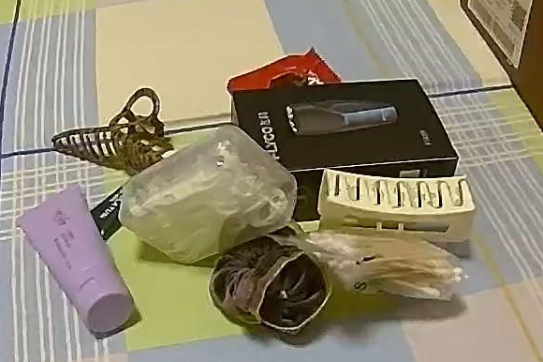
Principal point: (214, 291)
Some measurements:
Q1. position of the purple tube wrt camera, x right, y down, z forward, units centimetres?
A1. (-7.8, -1.7, 39.8)

